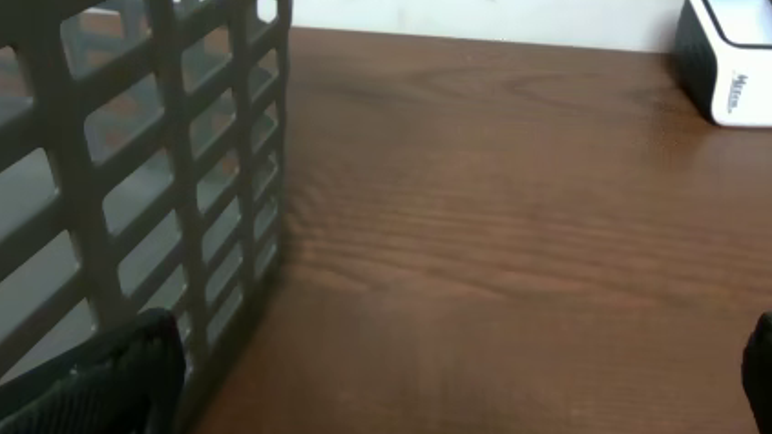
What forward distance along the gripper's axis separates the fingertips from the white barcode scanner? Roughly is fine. about 0.37 meters
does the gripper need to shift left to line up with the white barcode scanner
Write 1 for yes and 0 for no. 0
